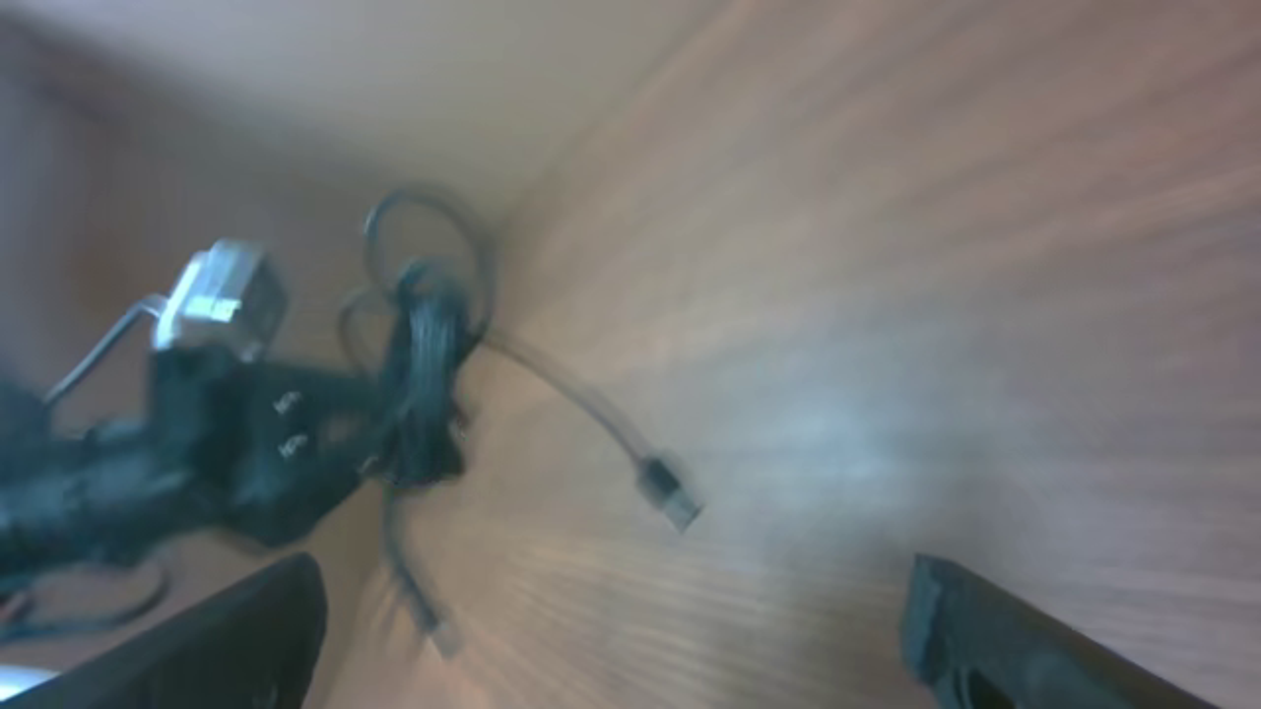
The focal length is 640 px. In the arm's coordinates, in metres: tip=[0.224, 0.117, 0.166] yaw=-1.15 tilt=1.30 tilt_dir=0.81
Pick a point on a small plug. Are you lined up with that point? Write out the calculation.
Small plug: at (663, 491)
Where the gripper would land if lowered vertically: below the image
Gap right in the image ~ -0.208 m
Gap up in the image ~ 0.152 m
Image right, in the arm's axes = (cos(yaw), sin(yaw)) = (cos(-1.15), sin(-1.15)) = (0.408, -0.913)
Image up, in the arm's axes = (-sin(yaw), cos(yaw)) = (0.913, 0.408)
Move = gap right * image right + gap up * image up = -0.208 * (0.408, -0.913) + 0.152 * (0.913, 0.408) = (0.054, 0.252) m
New position = tip + move = (0.224, 0.117) + (0.054, 0.252) = (0.278, 0.369) m
Length of the move = sqrt(0.054**2 + 0.252**2) = 0.258 m
Lined up (within 0.02 m)? 0.258 >= 0.02, so no
